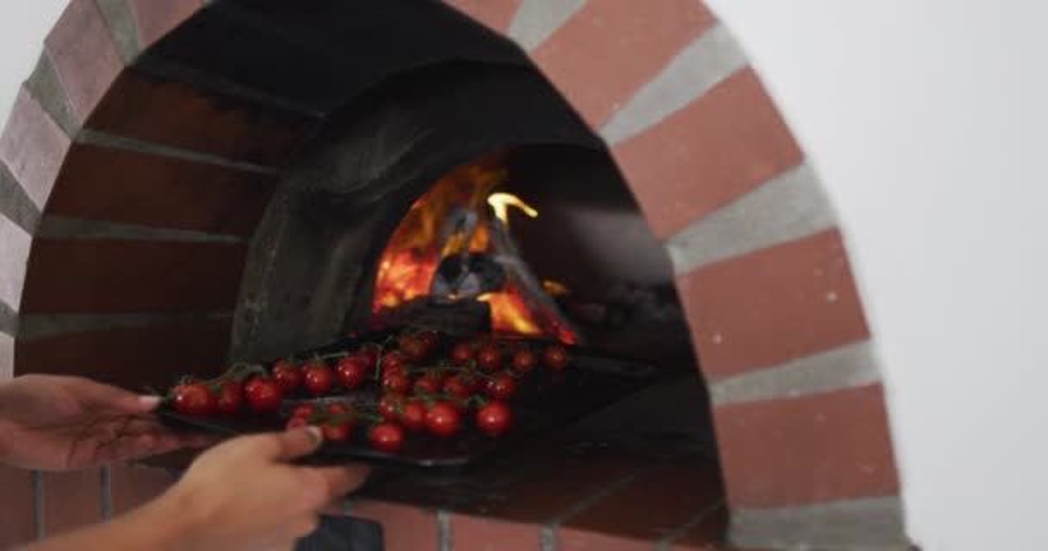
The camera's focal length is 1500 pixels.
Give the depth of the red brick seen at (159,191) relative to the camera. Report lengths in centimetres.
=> 120.9 centimetres.
